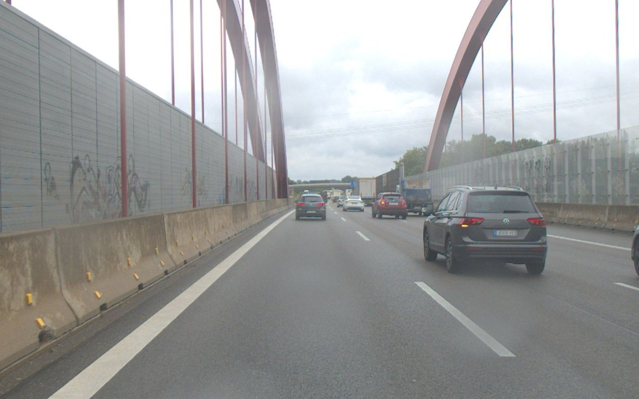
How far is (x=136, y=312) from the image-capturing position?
31.0 ft

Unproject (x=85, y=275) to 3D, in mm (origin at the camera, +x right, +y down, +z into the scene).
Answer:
(-2707, 839, 8818)

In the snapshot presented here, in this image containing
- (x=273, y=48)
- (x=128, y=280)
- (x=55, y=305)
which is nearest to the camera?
(x=55, y=305)

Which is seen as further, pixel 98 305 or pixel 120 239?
pixel 120 239

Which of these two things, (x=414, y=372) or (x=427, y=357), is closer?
(x=414, y=372)

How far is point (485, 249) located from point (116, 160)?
38.3 ft

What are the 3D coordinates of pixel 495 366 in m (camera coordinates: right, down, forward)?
(1.55, 1.40, 6.70)

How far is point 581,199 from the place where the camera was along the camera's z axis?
38970 millimetres

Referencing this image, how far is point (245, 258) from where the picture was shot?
17365 mm

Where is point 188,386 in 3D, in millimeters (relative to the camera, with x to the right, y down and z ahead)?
(-1037, 1403, 6016)

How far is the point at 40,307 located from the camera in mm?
7254

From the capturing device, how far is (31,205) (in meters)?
14.6

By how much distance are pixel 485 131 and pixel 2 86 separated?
5729 cm

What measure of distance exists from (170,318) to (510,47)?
51.8 meters

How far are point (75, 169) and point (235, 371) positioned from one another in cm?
1212

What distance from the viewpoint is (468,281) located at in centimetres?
1314

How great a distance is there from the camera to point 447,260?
16.4m

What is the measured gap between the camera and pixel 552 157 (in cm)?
4293

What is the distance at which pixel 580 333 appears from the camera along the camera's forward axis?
8363mm

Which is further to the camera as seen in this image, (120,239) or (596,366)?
(120,239)

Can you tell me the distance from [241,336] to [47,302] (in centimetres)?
196

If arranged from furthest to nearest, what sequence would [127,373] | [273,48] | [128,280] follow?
1. [273,48]
2. [128,280]
3. [127,373]

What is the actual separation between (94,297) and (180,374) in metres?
2.87
